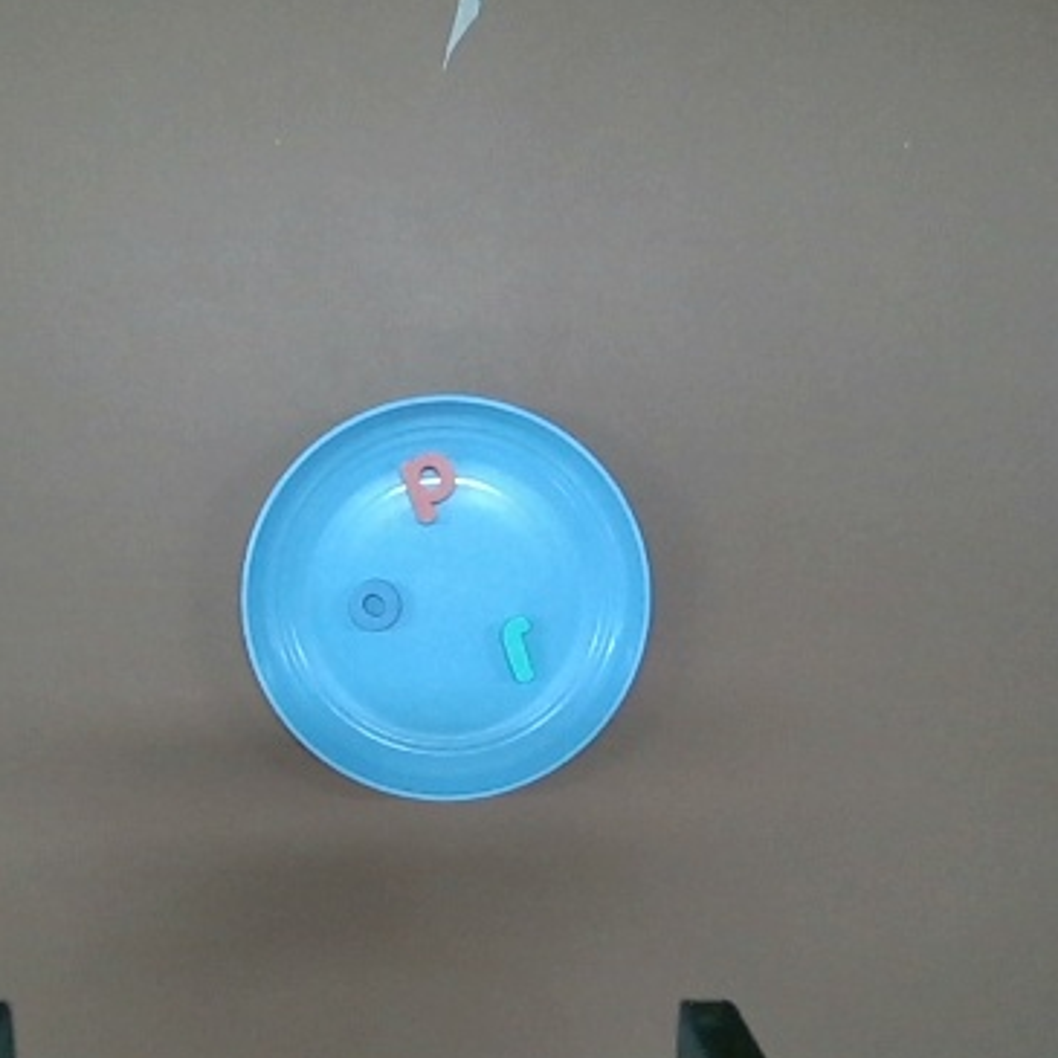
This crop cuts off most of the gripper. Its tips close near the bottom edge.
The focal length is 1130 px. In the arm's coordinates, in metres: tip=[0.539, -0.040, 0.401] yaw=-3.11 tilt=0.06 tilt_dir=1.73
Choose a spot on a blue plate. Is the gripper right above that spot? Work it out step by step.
Blue plate: pixel (447, 566)
Where the gripper would land: (394, 612)
Gap right in the picture ~ 0.027 m
Gap up in the picture ~ 0.022 m
Picture right, in the arm's axes = (cos(yaw), sin(yaw)) = (cos(-3.11), sin(-3.11)) = (-1.000, -0.032)
Picture up, in the arm's axes = (-sin(yaw), cos(yaw)) = (0.032, -1.000)
Move = gap right * picture right + gap up * picture up = 0.027 * (-1.000, -0.032) + 0.022 * (0.032, -1.000) = (-0.026, -0.023) m
New position = tip + move = (0.539, -0.040) + (-0.026, -0.023) = (0.513, -0.063) m
Distance to move = sqrt((-0.026)**2 + (-0.023)**2) = 0.035 m
Lined up (within 0.02 m)? 0.035 >= 0.02, so no
